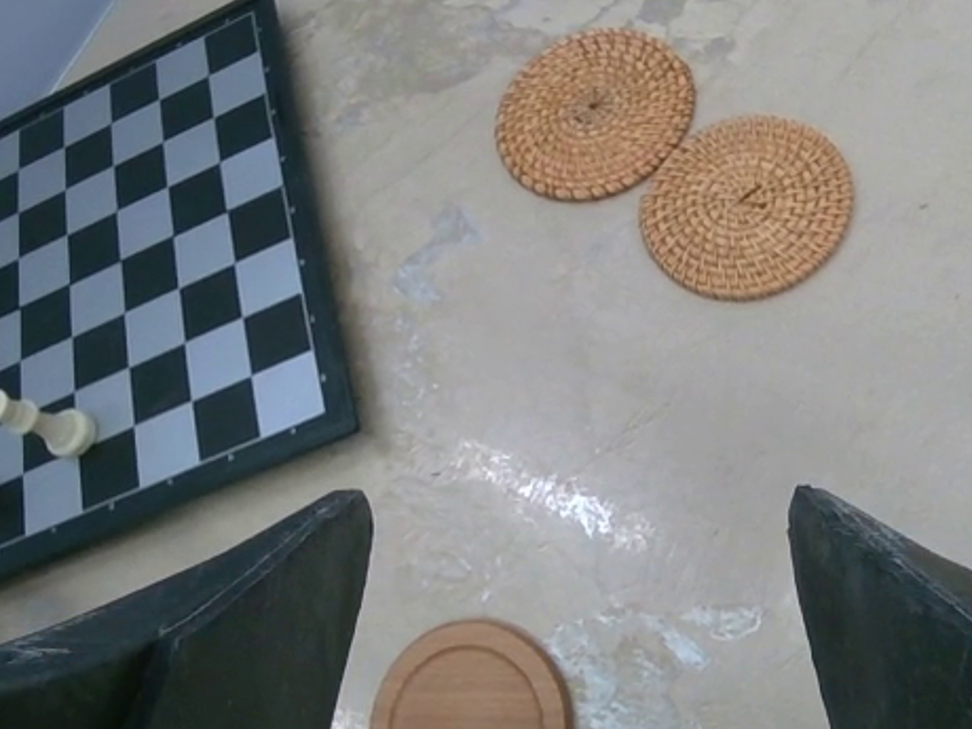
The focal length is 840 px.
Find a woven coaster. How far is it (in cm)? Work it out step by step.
Location: (596, 110)
Endpoints: (525, 183), (663, 44)
Apparent span = √((663 - 525)² + (183 - 44)²) = 196 px
True span ≈ 10.6 cm
Distance = focal length × true span / apparent span = 840 × 10.6 / 196 = 45.4 cm
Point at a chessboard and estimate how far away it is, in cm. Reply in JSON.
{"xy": [108, 256], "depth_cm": 47.5}
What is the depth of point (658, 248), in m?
0.400
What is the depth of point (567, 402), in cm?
39.1
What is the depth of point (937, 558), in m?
0.108
